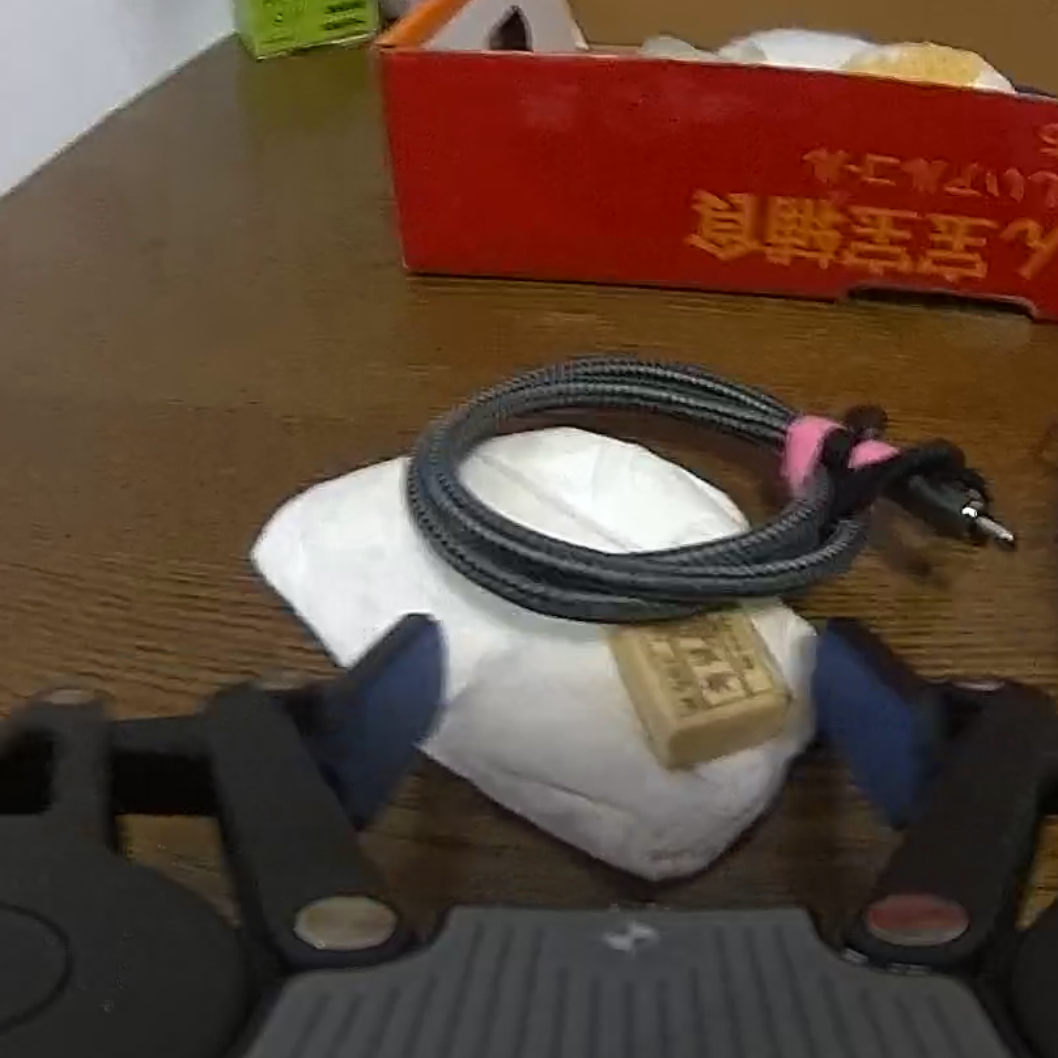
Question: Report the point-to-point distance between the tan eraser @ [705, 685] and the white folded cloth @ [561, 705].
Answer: 2.5 centimetres

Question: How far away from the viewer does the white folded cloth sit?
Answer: 15.7 centimetres

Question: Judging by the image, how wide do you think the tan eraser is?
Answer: 2.5 centimetres

